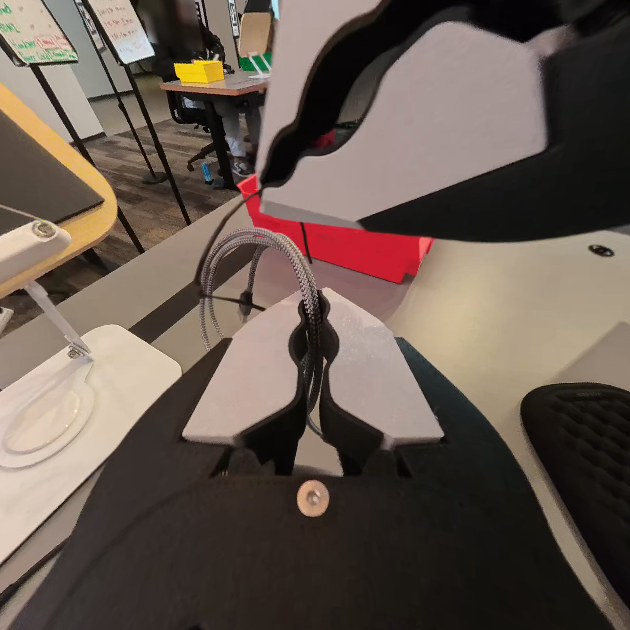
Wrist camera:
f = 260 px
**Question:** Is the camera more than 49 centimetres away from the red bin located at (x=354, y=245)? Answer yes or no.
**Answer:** no

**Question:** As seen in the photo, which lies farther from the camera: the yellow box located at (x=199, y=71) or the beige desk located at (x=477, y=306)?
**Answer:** The yellow box is more distant.

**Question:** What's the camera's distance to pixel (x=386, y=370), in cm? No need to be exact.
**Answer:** 8 centimetres or so.

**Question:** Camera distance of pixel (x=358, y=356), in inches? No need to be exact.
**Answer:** About 3 inches from the camera.

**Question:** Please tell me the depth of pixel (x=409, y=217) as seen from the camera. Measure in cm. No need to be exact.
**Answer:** Pixel (x=409, y=217) sits about 6 centimetres away.

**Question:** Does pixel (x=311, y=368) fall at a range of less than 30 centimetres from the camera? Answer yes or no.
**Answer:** yes

